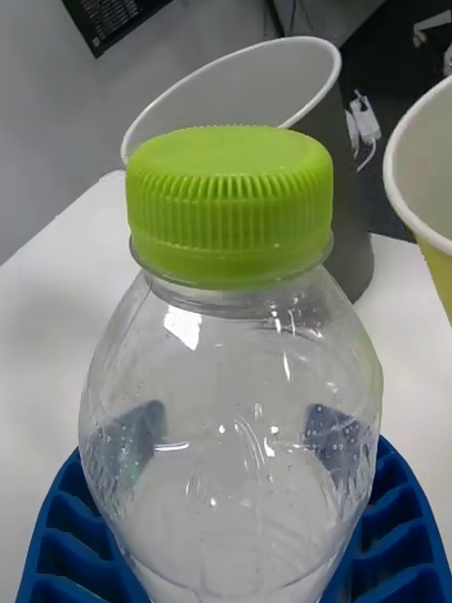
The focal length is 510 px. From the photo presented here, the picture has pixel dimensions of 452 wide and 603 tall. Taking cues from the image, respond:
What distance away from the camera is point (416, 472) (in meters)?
0.395

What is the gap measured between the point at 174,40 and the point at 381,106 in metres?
0.940

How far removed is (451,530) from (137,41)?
6.481ft

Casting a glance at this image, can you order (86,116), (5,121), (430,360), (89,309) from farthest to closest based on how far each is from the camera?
1. (86,116)
2. (5,121)
3. (89,309)
4. (430,360)

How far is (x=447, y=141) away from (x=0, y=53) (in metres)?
1.672

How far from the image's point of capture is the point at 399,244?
1.815 ft

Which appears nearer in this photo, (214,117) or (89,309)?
(214,117)

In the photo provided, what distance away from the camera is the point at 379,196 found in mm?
1760

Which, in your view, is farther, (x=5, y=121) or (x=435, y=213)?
(x=5, y=121)

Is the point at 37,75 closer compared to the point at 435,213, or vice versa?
the point at 435,213

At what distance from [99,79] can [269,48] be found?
5.072 feet

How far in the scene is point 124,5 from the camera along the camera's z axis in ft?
4.964

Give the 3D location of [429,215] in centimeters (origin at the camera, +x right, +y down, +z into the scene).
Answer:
(13.1, -5.5, 31.8)

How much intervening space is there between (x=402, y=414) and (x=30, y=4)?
1.754 meters

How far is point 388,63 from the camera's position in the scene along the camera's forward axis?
7.906ft

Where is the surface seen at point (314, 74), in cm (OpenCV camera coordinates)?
(8.4, -21.6, 46.4)

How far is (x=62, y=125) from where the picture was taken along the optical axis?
1790 mm

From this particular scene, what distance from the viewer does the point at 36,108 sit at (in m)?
1.705

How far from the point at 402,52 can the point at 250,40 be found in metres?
0.790

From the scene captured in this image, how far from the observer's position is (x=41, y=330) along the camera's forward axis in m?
0.745

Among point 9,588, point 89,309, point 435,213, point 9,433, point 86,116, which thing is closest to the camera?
point 435,213

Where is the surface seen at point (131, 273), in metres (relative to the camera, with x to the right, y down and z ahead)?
(-0.136, -0.041, 0.737)

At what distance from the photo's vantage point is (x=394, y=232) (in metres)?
1.599
